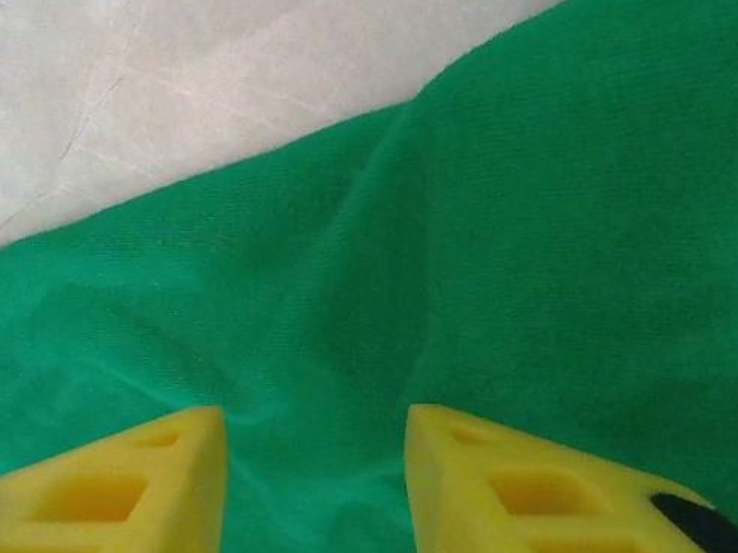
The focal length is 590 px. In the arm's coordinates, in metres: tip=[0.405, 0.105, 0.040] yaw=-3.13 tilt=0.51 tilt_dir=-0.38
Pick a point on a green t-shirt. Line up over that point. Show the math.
Green t-shirt: at (508, 241)
Where the gripper would land: (360, 379)
Gap right in the image ≈ 0.024 m
Gap up in the image ≈ 0.031 m
Image right, in the arm's axes = (cos(yaw), sin(yaw)) = (cos(-3.13), sin(-3.13)) = (-1.000, -0.012)
Image up, in the arm's axes = (-sin(yaw), cos(yaw)) = (0.012, -1.000)
Move = gap right × image right + gap up × image up = 0.024 × (-1.000, -0.012) + 0.031 × (0.012, -1.000) = (-0.024, -0.031) m
Goal = tip + move = (0.405, 0.105) + (-0.024, -0.031) = (0.381, 0.074) m
Length of the move = √((-0.024)² + (-0.031)²) = 0.039 m
Lined up before moving (within 0.02 m)? 0.039 ≥ 0.02, so no
